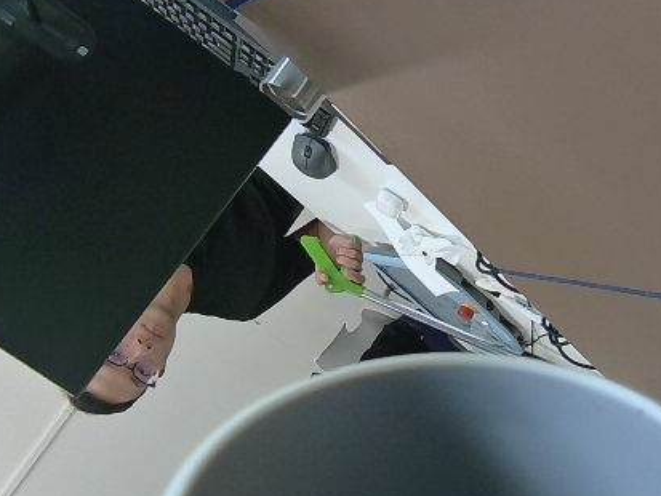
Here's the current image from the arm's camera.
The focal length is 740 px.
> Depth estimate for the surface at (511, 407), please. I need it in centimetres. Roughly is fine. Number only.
15
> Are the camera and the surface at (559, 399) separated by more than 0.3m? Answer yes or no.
no
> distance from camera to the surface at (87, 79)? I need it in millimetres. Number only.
676
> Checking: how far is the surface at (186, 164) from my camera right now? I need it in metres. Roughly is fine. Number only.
0.68
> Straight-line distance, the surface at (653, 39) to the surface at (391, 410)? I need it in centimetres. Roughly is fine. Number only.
32
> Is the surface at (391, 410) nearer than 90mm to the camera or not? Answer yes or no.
no
